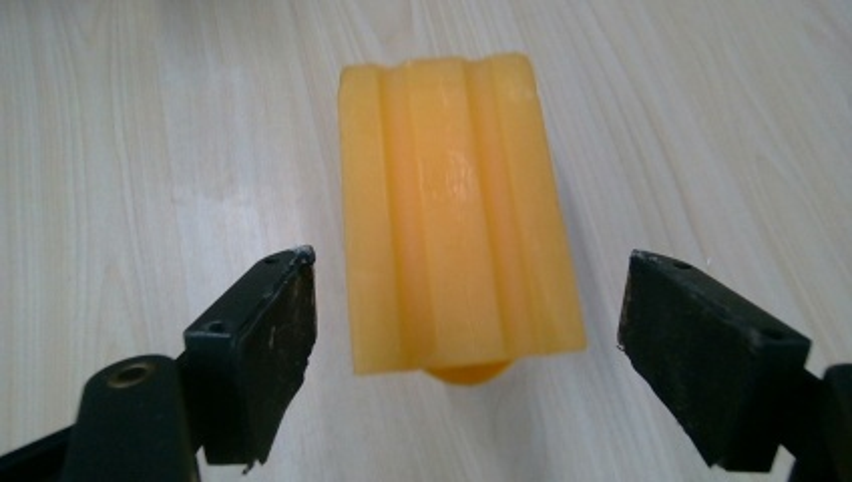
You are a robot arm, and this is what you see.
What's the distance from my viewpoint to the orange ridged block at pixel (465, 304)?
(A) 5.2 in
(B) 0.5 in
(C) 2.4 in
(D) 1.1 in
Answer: (A) 5.2 in
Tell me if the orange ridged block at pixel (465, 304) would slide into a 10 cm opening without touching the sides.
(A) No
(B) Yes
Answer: (B) Yes
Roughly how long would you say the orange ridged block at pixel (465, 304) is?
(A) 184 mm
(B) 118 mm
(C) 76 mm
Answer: (B) 118 mm
